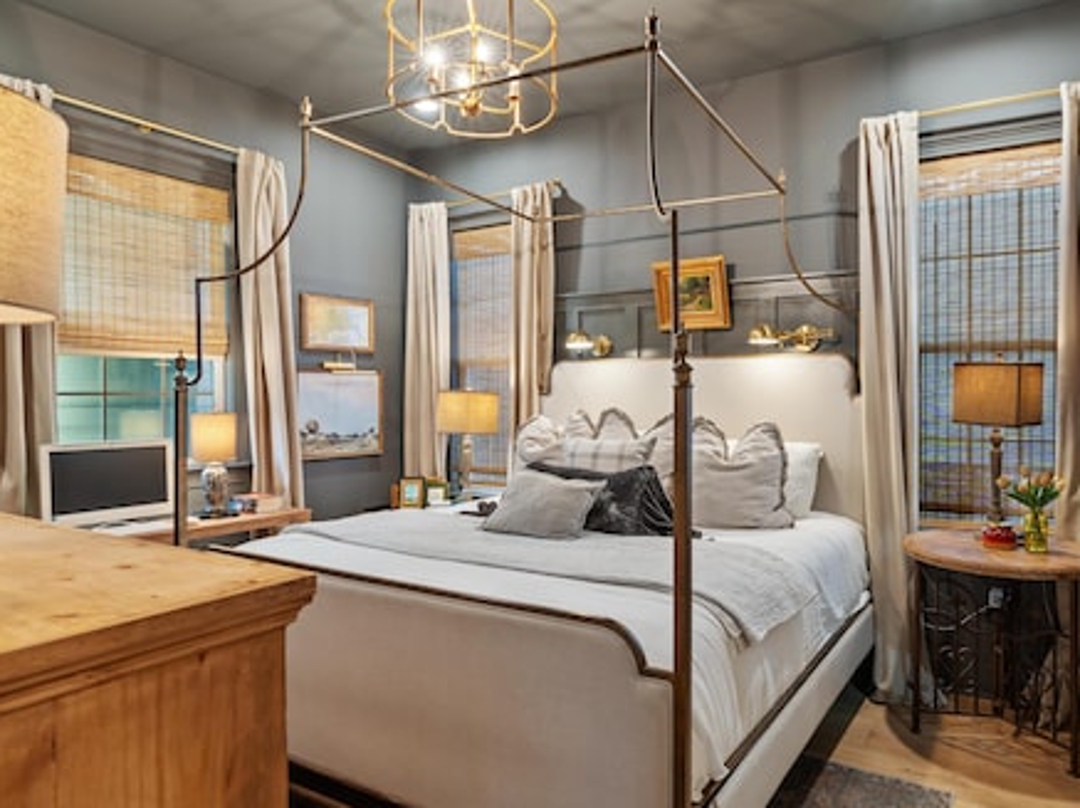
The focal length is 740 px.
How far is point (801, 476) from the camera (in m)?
3.545
